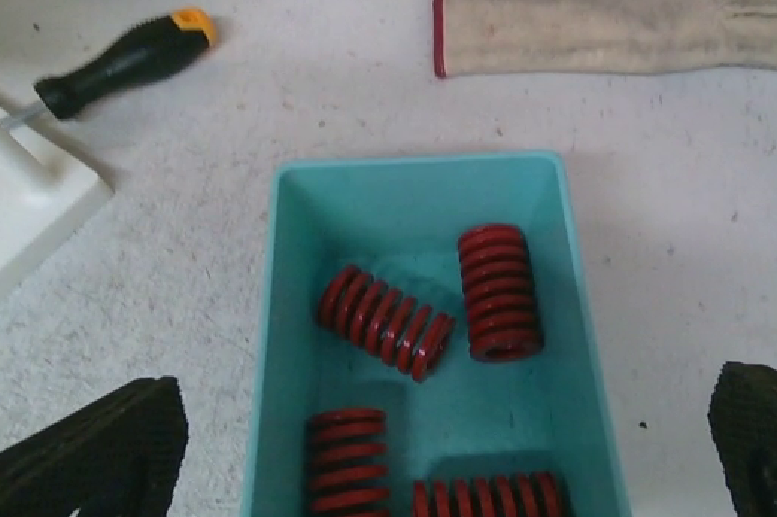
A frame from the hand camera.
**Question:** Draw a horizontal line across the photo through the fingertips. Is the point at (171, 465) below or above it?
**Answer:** The point at (171, 465) appears below the fingertips in the photo.

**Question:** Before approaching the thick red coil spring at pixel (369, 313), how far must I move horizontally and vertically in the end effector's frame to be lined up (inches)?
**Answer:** It's 1.1 in to the left and 2.8 in down.

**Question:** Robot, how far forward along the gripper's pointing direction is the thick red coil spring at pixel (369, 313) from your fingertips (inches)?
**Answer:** That'd be 4.5 in.

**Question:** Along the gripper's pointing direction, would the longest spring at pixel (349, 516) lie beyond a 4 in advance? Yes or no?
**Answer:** No.

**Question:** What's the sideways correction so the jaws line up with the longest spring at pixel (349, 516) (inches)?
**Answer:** I'd say 1.2 in to the left.

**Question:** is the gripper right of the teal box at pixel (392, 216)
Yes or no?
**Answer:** Yes.

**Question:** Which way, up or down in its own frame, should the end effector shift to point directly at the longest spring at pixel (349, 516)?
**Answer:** In the gripper frame, pointing straight at the longest spring at pixel (349, 516) requires the gripper to move down.

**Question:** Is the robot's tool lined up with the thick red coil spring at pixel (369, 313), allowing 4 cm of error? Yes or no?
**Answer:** No.

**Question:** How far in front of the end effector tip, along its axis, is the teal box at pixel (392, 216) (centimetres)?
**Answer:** Estimated 14.4 cm.

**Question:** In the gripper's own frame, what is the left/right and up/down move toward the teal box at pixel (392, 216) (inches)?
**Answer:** To center the teal box at pixel (392, 216) on the tool axis, the gripper moves 0.8 in to the left and 1.7 in down.

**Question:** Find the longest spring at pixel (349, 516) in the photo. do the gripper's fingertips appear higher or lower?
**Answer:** The gripper's fingertips are higher in the photo.

